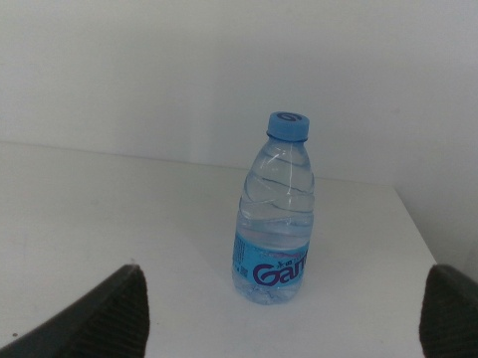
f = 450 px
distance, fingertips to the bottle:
23.9 centimetres
